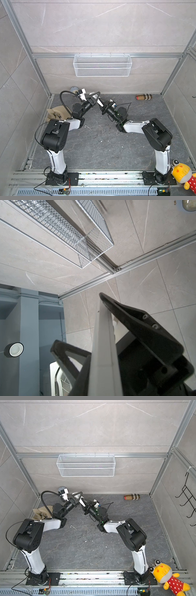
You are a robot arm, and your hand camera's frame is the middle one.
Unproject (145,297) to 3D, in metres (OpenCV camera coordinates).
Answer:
(0.258, -0.001, 0.587)

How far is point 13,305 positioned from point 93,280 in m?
2.012

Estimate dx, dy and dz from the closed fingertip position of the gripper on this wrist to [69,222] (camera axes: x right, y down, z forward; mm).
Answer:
(-87, -256, 232)

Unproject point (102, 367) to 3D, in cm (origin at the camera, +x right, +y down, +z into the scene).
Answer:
(0.3, 3.7, 6.2)

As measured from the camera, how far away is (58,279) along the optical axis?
68.8 cm

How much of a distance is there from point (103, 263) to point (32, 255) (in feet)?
1.015

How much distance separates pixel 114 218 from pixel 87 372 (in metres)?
0.428

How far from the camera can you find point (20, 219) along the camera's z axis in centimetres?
32.8

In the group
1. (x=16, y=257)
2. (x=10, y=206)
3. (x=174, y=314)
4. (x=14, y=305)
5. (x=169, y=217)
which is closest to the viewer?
(x=10, y=206)

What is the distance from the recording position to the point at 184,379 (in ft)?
0.293

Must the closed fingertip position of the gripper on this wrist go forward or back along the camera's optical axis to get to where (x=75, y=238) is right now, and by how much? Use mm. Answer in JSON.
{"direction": "forward", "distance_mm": 283}

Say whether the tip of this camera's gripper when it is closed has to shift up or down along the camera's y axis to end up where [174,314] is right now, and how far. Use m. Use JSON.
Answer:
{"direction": "down", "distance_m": 0.025}

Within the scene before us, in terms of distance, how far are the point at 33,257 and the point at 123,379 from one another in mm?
545

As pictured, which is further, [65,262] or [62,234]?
[65,262]

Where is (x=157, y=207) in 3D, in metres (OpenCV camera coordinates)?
(0.197, -0.282, 0.355)

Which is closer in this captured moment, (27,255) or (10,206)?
(10,206)

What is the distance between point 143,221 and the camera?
0.397 meters

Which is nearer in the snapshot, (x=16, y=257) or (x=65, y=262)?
(x=16, y=257)

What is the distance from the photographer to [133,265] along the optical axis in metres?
0.630

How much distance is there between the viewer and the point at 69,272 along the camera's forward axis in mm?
634

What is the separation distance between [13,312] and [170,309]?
243.7 cm

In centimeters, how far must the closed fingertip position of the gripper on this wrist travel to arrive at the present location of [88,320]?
69.1

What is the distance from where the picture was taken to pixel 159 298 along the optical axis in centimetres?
54.9

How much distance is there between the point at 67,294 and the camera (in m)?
0.904

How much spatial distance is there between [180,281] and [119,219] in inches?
15.44

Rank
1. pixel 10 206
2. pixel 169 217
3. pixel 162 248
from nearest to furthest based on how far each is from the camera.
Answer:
pixel 10 206 < pixel 169 217 < pixel 162 248

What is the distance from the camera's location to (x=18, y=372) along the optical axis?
1.651 meters
